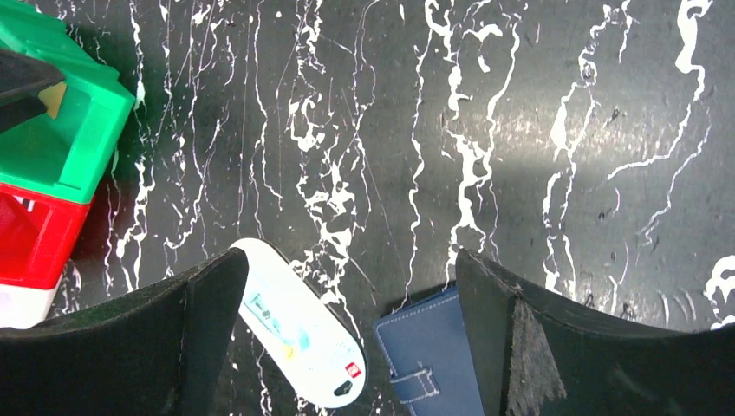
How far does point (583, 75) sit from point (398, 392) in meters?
0.24

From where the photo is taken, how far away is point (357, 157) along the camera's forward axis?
287 millimetres

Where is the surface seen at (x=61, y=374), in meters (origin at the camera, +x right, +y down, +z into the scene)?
(-0.048, 0.026, 0.059)

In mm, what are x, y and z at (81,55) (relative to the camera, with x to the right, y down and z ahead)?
(-262, -144, 340)

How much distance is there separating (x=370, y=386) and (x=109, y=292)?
312mm

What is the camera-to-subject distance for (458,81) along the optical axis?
254mm

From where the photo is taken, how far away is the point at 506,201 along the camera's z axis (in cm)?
25.2

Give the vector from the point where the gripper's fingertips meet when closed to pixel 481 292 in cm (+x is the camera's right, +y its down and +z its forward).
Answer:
(4.3, 0.8, -3.2)

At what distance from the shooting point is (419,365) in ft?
0.86

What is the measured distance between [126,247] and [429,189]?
0.33 meters

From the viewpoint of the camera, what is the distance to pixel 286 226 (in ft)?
1.04

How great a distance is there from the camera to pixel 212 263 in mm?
123

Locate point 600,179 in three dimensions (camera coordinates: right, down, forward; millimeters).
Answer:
(143, -20, 230)

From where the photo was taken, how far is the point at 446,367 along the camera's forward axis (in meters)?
0.26

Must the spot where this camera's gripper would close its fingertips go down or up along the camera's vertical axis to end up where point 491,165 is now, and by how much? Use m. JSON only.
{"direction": "up", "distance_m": 0.049}

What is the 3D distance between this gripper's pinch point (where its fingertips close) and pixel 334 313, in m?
0.18

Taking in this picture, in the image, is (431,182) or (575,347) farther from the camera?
(431,182)

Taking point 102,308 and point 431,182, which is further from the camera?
point 431,182

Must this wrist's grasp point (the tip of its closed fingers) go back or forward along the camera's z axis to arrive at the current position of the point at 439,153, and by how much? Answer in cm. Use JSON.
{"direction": "forward", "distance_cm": 11.5}

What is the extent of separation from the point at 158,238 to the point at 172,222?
0.03 meters

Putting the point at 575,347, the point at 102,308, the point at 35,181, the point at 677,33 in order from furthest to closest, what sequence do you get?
the point at 35,181 → the point at 677,33 → the point at 102,308 → the point at 575,347

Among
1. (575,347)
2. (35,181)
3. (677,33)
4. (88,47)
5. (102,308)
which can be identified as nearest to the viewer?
(575,347)

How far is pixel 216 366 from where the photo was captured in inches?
4.73

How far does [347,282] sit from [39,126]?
1.243 ft

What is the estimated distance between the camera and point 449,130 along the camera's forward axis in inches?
10.23

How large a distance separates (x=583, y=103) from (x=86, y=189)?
423 mm
